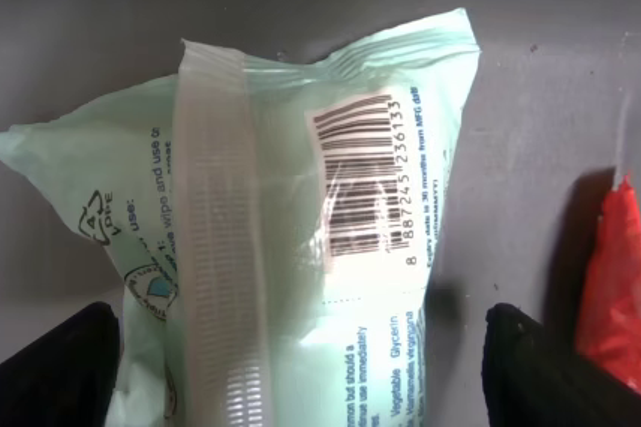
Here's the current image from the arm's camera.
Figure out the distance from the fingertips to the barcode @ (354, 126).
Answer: The barcode @ (354, 126) is 48 millimeters away.
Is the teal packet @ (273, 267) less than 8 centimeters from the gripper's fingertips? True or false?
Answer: True.
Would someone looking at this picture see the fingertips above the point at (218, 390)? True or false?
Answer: True.
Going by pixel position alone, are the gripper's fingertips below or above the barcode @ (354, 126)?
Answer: In the picture, the gripper's fingertips are below the barcode @ (354, 126).
